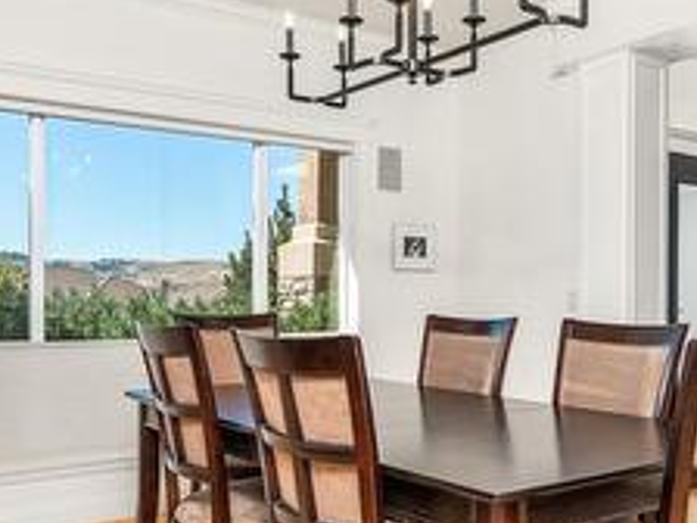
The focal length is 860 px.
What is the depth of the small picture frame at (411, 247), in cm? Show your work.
Edge pixels: (413, 222), (413, 272)
Physical size ≈ 29.2 cm
Size in the image = 272 - 222 = 50 px
Depth = focal length * physical size / size in the image = 860 * 29.2 / 50 = 502.2 cm
